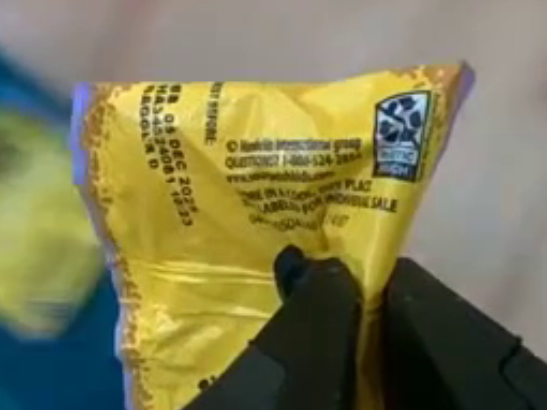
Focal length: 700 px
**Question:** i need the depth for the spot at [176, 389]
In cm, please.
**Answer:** ~11.6 centimetres

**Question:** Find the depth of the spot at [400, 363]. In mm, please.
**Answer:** ~83 millimetres

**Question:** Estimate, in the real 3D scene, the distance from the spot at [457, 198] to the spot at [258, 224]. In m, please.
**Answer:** ~0.189 metres

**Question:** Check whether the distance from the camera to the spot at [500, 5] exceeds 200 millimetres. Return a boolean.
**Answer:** true

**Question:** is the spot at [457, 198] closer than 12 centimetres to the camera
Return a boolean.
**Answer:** false

